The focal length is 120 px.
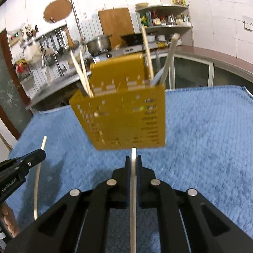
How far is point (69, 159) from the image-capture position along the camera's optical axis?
257 mm

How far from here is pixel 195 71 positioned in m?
0.935

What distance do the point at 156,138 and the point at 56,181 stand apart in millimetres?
235

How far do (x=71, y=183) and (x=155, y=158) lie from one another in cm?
17.9

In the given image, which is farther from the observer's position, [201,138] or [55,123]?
[55,123]

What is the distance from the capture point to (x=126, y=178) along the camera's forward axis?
0.273 feet

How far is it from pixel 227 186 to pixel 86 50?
5.379 ft

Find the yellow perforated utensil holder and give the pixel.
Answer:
(124, 116)

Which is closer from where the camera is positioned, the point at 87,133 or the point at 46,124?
the point at 87,133

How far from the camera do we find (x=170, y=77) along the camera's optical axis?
1.277 meters

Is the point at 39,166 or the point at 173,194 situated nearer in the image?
the point at 173,194

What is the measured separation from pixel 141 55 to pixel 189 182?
238 millimetres

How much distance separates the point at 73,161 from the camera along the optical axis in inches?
9.83

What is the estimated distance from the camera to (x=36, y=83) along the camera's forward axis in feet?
3.688

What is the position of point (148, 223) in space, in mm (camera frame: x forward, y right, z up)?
(132, 30, -145)

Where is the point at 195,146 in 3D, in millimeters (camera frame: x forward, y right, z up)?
(210, 138, -39)

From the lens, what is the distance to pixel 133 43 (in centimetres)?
108.7

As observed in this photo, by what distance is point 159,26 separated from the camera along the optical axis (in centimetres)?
109.4
